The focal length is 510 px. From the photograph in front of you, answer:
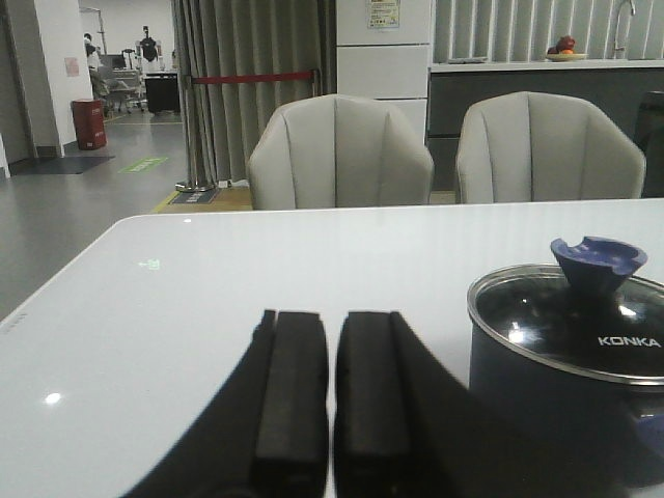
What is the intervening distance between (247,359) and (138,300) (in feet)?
1.792

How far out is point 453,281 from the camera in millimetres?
630

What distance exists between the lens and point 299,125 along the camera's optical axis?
1355 mm

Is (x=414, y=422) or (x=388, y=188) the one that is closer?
(x=414, y=422)

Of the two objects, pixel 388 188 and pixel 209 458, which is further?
pixel 388 188

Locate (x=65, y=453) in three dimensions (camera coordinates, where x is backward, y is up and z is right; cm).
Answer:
(-36.6, -16.3, -19.1)

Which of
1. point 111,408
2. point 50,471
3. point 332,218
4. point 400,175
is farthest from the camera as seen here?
point 400,175

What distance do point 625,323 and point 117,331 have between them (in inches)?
17.93

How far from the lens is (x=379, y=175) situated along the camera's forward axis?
136.0 centimetres

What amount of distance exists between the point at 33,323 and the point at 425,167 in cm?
95.9

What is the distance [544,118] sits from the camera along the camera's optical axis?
1.370m

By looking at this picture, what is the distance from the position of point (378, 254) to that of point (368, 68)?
101.38 inches

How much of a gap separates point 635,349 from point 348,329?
0.273 meters

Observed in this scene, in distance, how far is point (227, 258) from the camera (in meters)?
0.714

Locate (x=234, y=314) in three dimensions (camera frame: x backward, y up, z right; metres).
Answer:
(-0.560, -0.098, -0.108)

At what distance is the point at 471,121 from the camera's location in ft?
4.380

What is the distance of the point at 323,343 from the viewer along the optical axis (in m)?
0.101

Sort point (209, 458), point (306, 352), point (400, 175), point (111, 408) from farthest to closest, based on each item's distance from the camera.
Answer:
point (400, 175)
point (111, 408)
point (306, 352)
point (209, 458)

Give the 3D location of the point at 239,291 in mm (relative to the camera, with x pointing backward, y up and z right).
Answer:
(-616, -79, -114)

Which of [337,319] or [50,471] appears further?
[337,319]

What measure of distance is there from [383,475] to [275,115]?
1338mm

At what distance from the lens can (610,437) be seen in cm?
30.4

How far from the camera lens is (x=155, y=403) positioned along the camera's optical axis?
1.376 feet
